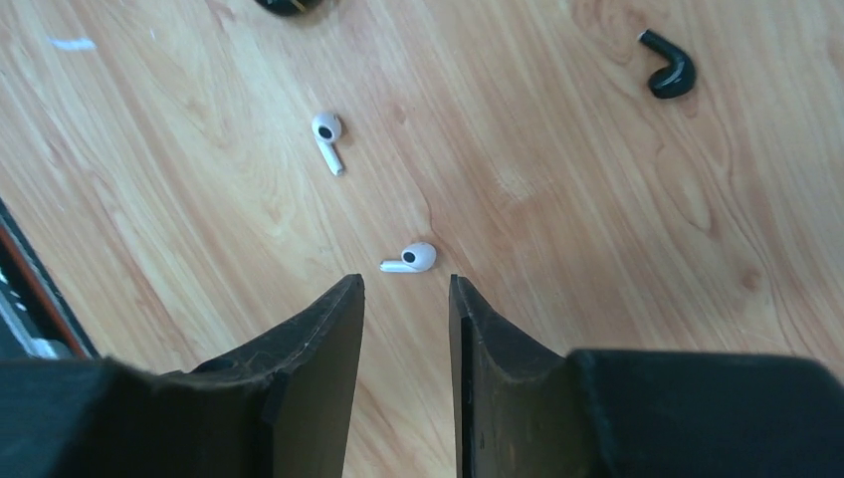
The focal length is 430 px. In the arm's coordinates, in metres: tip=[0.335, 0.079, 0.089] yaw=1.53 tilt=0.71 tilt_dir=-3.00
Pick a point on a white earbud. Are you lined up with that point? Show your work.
White earbud: pixel (417, 261)
Going straight down, the gripper lands at: (430, 245)
Error right in the picture ≈ -0.006 m
Error up in the picture ≈ -0.008 m
Picture right, in the arm's axes = (cos(yaw), sin(yaw)) = (cos(1.53), sin(1.53)) = (0.041, 0.999)
Picture up, in the arm's axes = (-sin(yaw), cos(yaw)) = (-0.999, 0.041)
Move = error right × picture right + error up × picture up = -0.006 × (0.041, 0.999) + (-0.008) × (-0.999, 0.041) = (0.008, -0.006) m
Goal = tip + move = (0.335, 0.079) + (0.008, -0.006) = (0.343, 0.073) m
Length of the move = √(0.008² + (-0.006)²) = 0.010 m
Lined up (within 0.02 m)? 0.010 < 0.02, so yes
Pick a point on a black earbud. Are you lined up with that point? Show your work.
Black earbud: pixel (672, 79)
Going straight down, the gripper lands at: (430, 245)
Error right in the picture ≈ 0.105 m
Error up in the picture ≈ 0.075 m
Picture right, in the arm's axes = (cos(yaw), sin(yaw)) = (cos(1.53), sin(1.53)) = (0.041, 0.999)
Picture up, in the arm's axes = (-sin(yaw), cos(yaw)) = (-0.999, 0.041)
Move = error right × picture right + error up × picture up = 0.105 × (0.041, 0.999) + 0.075 × (-0.999, 0.041) = (-0.071, 0.108) m
Goal = tip + move = (0.335, 0.079) + (-0.071, 0.108) = (0.264, 0.187) m
Length of the move = √((-0.071)² + 0.108²) = 0.129 m
Lined up (within 0.02 m)? 0.129 ≥ 0.02, so no
